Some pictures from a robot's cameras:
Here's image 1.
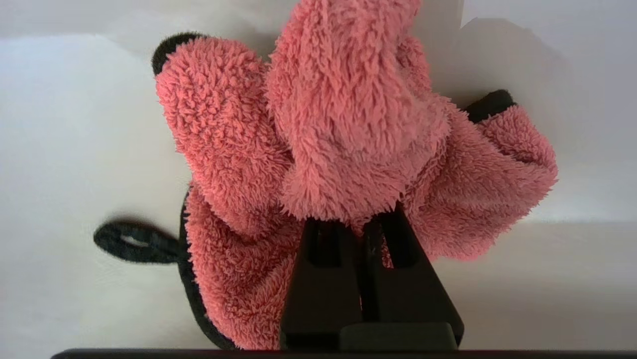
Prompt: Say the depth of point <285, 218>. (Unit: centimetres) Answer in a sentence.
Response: I'd say 11.5 cm.

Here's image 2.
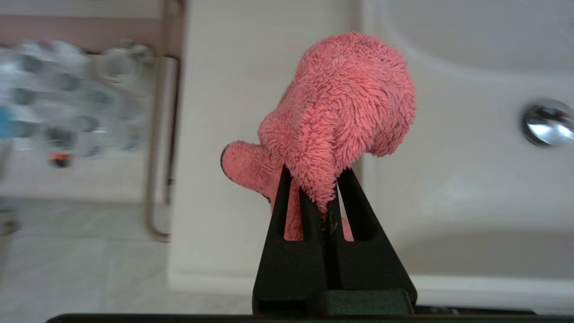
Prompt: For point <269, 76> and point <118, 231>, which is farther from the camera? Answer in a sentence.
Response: The more distant is point <118, 231>.

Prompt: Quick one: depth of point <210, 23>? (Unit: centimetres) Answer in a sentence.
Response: Its depth is about 36.9 cm.

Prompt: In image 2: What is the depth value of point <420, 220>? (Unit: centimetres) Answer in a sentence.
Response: Its depth is about 37.8 cm.

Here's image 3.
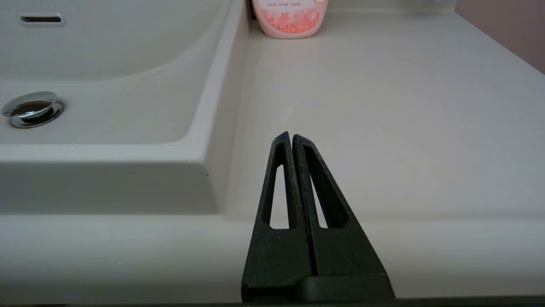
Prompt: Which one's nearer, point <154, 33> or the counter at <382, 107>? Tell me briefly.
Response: The counter at <382, 107>, I think.

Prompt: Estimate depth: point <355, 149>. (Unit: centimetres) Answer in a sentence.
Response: The camera is 25.2 cm from point <355, 149>.

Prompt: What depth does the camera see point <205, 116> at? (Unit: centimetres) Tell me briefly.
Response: Around 18.1 cm.

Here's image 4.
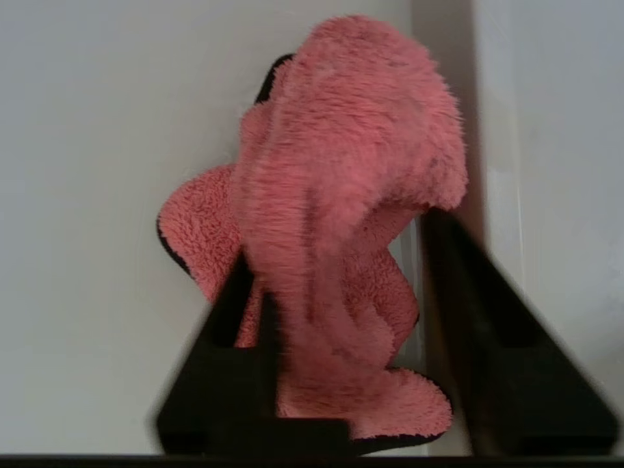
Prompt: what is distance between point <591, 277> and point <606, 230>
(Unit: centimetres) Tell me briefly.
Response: ~2.8 cm

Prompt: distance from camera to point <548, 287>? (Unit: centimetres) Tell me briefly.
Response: About 23.8 cm.

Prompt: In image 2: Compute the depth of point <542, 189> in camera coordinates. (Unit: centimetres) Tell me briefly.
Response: Depth: 37.6 cm.

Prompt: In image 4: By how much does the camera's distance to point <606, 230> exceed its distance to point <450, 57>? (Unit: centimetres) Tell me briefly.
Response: 7.4 cm behind.

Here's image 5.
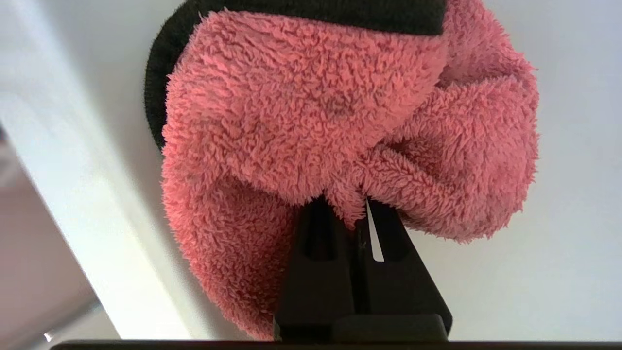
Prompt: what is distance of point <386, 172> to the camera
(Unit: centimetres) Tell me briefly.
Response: Approximately 9.5 cm.

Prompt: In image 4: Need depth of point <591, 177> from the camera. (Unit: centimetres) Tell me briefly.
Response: 23.8 cm.

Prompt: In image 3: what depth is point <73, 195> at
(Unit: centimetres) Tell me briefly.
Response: Looks like 17.5 cm.

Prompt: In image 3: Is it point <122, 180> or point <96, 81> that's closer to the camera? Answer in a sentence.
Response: Point <122, 180> is nearer.

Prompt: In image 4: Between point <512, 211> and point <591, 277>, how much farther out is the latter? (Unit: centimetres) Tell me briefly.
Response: By about 8.6 cm.

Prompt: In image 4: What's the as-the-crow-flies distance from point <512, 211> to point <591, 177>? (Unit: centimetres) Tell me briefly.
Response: About 12.2 cm, straight-line.

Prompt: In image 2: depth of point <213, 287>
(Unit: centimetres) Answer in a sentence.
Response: That's 35.6 cm.

